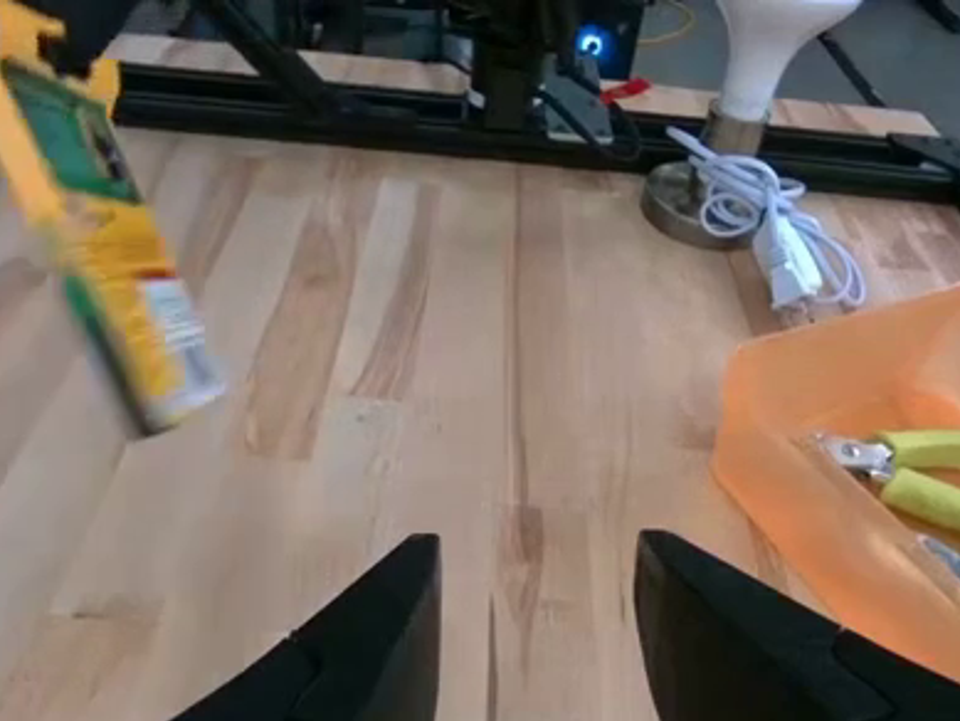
Tell me the distance from the viewpoint to the orange bin at pixel (x=956, y=359). [centimetres] Leave out the unit. -> 43.6
Give the lateral move that would center the gripper on the orange bin at pixel (x=956, y=359). [centimetres] Leave out the unit. Positive means right. -> 25.0
